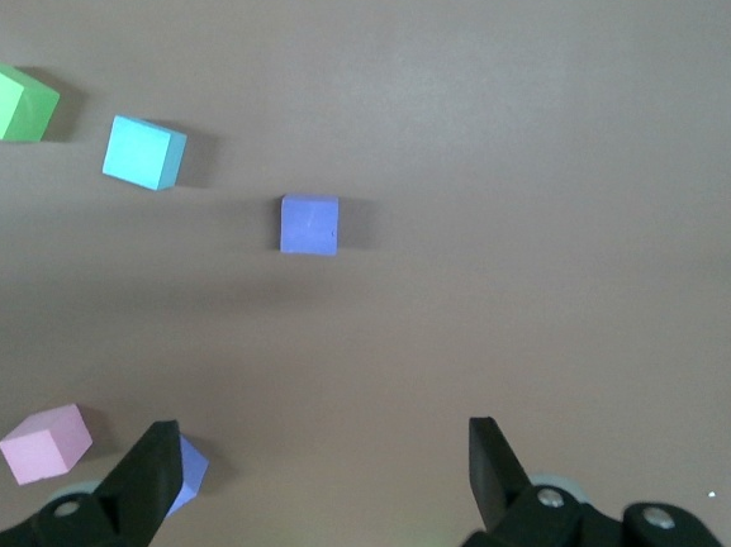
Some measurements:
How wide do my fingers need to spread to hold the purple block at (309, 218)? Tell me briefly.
Around 59 millimeters, I'd say.
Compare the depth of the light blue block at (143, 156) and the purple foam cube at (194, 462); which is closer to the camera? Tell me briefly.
the light blue block
